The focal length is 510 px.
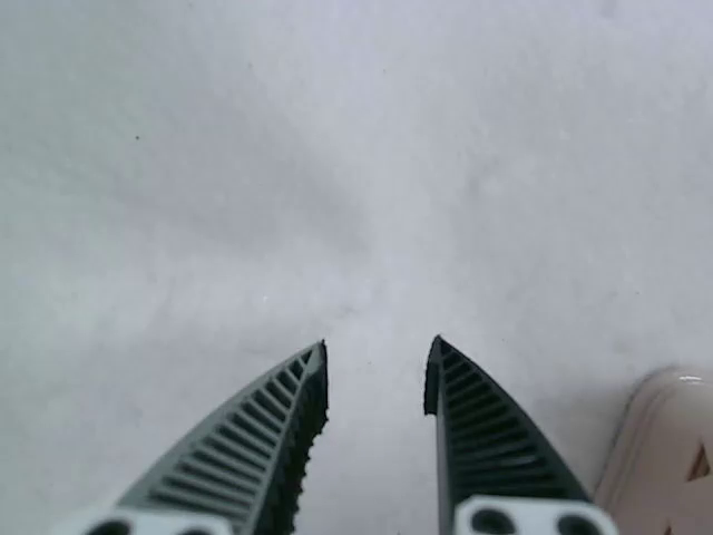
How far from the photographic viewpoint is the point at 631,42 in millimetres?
143

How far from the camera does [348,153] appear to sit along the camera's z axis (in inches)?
5.61

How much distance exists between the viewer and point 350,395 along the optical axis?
6.15 inches

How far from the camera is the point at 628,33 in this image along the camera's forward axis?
0.467 ft

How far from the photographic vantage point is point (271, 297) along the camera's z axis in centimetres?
14.8

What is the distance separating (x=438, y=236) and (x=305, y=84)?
0.187 feet

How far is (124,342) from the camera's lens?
14.8 centimetres

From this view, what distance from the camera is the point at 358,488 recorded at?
0.163 meters

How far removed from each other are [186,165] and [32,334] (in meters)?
0.066

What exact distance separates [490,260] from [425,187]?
30 mm

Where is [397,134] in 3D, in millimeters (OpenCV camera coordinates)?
(15, -36, 143)

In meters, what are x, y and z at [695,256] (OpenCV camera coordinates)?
(0.108, -0.001, 0.156)

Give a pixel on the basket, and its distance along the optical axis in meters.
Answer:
[668,457], 0.144 meters

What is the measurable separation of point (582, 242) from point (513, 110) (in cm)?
4.5

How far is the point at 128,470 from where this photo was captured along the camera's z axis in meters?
0.157
